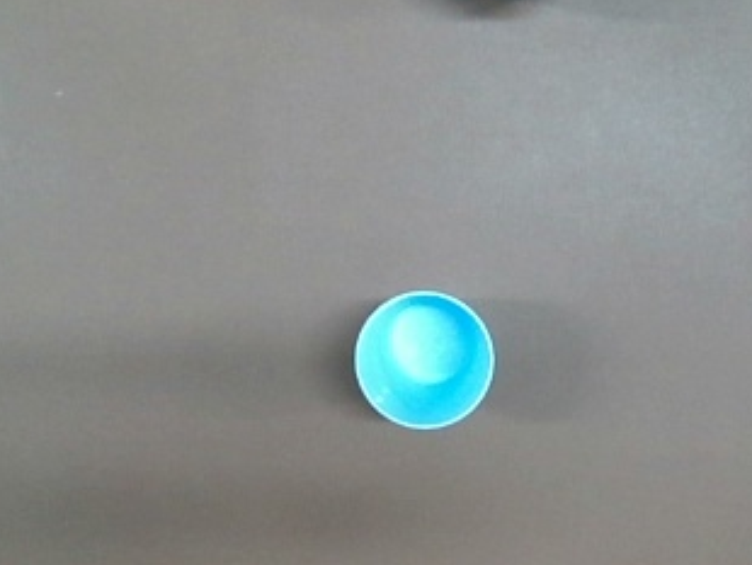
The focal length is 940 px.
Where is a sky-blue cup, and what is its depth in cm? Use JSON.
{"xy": [425, 350], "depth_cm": 59.2}
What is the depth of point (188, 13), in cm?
55.9
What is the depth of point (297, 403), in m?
0.61
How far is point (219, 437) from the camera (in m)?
0.61
